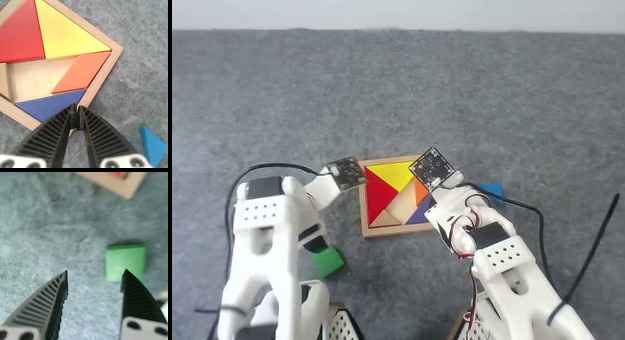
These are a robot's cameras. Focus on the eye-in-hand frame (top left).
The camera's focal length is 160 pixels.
### Tell me the distance from the viewpoint to the yellow triangle @ (65,35). No need to be exact. Write numbers in words.
One hundred sixty-three millimetres

### Give me the depth of the violet-blue triangle @ (49,105). No need to be exact. Write numbers in words.
One hundred fifty millimetres

### What's the difference between how far the tray @ (117,51) is and how far the surface at (93,126) is from the camera? No need to be exact. Write numbers in words.
Sixty-seven millimetres

### What distance is the red triangle @ (13,39) from the camera at? No need to be exact. Write numbers in words.
One hundred fifty-two millimetres

### Taking depth into account, what's the distance between the red triangle @ (13,39) and the violet-blue triangle @ (49,105)? No need to be exact. Write numbers in words.
Seventy-two millimetres

### How far does the small blue triangle @ (153,145) sit from the tray @ (117,51)? No need to be exact. Write numbers in words.
One hundred seven millimetres

### The small blue triangle @ (153,145) — depth? No need to be exact. Write numbers in words.
One hundred sixty-six millimetres

### Which has more distance from the camera: the surface at (57,125) or the surface at (80,134)?
The surface at (80,134)

